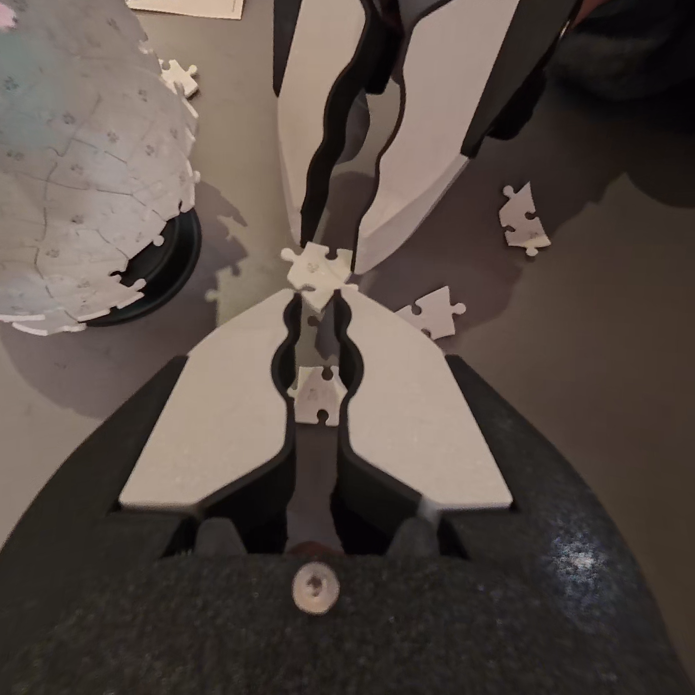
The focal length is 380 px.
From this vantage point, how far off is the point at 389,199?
The depth is 13.0 cm.
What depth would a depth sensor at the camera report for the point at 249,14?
The point at 249,14 sits about 24.7 cm away.
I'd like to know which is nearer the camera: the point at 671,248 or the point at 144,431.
The point at 144,431.
